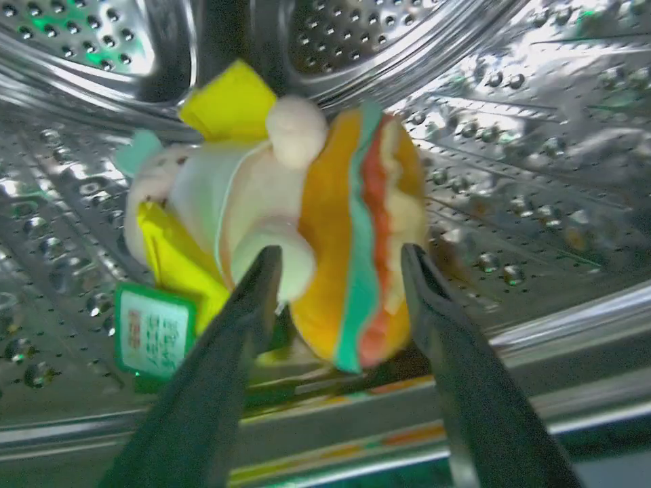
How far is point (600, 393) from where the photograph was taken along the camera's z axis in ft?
0.289

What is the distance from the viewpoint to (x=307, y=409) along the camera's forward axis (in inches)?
4.60

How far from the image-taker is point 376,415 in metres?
0.111

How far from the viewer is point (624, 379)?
86 mm

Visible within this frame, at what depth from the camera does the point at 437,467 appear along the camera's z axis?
9.8cm

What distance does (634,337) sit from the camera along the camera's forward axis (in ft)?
0.304

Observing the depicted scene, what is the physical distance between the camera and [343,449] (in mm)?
104

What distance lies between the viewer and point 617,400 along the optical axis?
8.4cm
